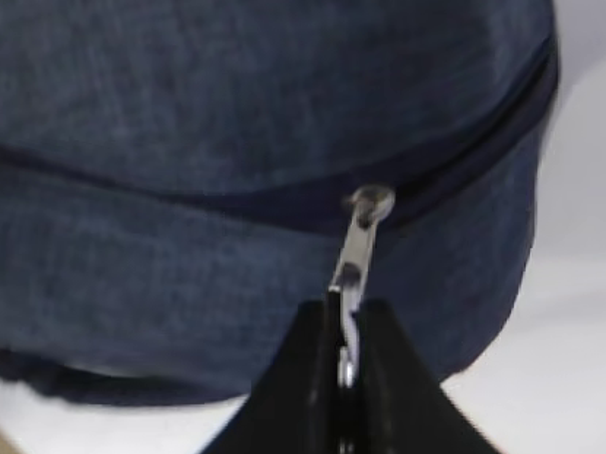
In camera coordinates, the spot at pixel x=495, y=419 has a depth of 32.3 centimeters.
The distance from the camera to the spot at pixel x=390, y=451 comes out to 7.6 centimeters.
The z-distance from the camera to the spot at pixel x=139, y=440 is 38.3 centimeters.
